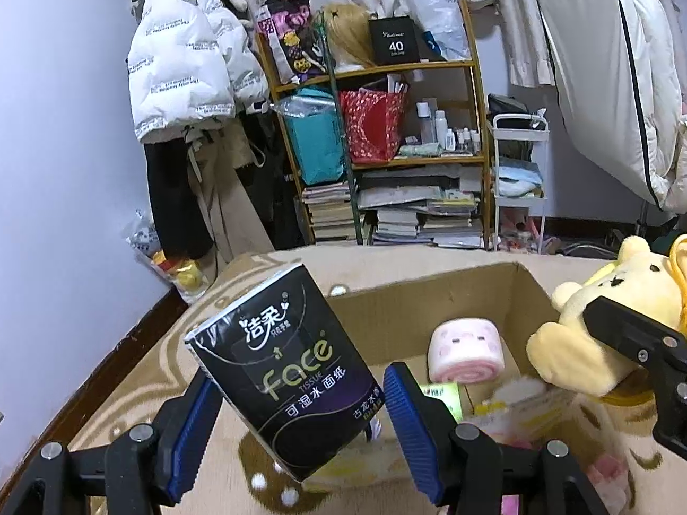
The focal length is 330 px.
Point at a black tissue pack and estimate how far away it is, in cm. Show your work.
Position in the image: (287, 373)
Endpoints: (238, 413), (348, 335)
Size in pixels = √((348 - 238)² + (413 - 335)²) = 135 px
Real size ≈ 4.5 cm
Distance = focal length × real size / size in pixels = 330 × 4.5 / 135 = 11.0 cm
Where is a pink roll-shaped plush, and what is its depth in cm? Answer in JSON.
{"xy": [468, 354], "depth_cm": 27.7}
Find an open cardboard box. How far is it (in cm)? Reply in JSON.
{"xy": [529, 282], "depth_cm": 26.2}
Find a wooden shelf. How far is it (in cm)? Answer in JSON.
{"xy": [419, 162], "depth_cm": 98.7}
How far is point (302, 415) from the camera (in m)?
0.102
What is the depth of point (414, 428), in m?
0.085
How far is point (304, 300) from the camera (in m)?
0.106
